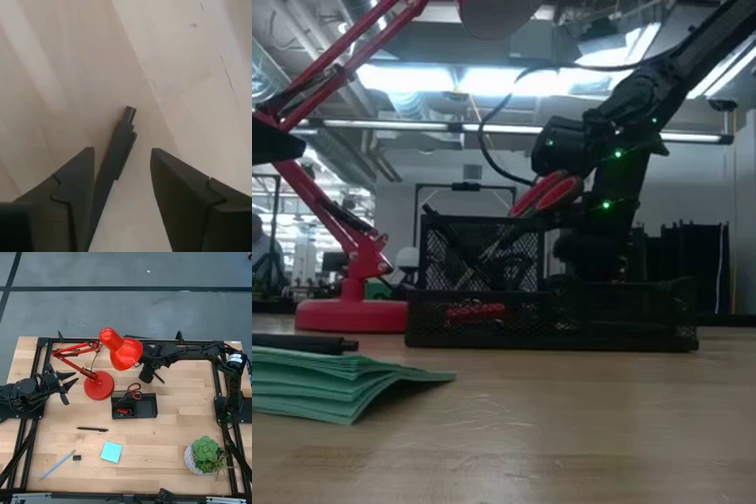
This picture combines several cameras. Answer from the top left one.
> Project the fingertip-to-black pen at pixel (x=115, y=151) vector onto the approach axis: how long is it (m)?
0.022 metres
